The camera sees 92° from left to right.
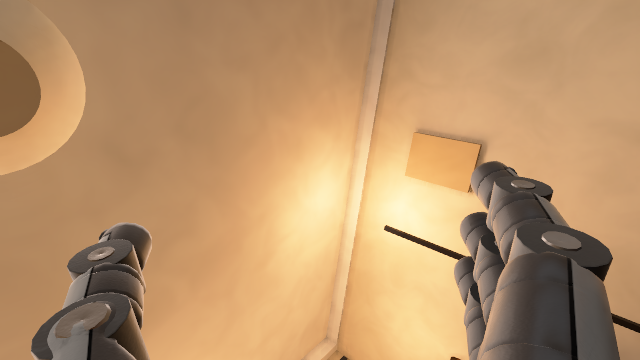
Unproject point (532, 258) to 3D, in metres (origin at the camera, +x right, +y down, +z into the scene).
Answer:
(0.044, 0.016, 0.064)

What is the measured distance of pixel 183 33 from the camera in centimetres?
153.9

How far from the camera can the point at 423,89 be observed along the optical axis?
2.647 meters

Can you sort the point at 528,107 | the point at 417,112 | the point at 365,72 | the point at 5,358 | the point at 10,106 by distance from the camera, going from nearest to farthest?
the point at 10,106 < the point at 5,358 < the point at 528,107 < the point at 417,112 < the point at 365,72

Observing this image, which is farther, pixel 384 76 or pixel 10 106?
pixel 384 76

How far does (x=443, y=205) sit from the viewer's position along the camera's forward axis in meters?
2.690

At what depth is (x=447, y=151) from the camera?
8.375 ft

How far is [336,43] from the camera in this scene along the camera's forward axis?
2470 mm

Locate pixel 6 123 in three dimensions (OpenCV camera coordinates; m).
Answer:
(-0.613, -0.110, 0.601)

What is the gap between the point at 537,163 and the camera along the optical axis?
222.4 centimetres

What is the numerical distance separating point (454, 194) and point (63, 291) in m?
2.653

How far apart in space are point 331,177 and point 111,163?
1.849 m

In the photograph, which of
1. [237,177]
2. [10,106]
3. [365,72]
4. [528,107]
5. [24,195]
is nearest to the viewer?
[10,106]

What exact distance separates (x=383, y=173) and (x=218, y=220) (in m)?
1.653

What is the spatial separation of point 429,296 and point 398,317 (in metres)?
0.457

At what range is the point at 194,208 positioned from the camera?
185.9 centimetres

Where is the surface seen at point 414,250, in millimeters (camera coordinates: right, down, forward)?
(899, 671, 2925)

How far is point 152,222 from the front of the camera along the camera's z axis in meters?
1.678

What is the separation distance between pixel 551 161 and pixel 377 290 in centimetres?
198.2

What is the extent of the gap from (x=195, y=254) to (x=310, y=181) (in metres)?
1.123

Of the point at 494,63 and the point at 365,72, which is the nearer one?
the point at 494,63

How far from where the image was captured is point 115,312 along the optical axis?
8.2 cm
